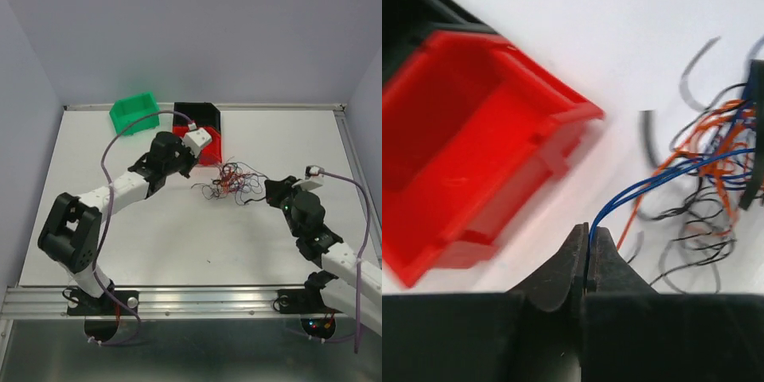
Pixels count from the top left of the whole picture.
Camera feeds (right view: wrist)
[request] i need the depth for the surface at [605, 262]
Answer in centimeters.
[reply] 9.7cm.
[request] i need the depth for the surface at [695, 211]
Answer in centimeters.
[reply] 26.1cm.
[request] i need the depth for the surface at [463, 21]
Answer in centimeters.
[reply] 30.4cm.
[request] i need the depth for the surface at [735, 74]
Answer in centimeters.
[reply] 27.9cm.
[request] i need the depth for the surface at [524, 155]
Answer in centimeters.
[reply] 21.8cm.
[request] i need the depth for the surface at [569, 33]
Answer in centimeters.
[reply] 32.4cm.
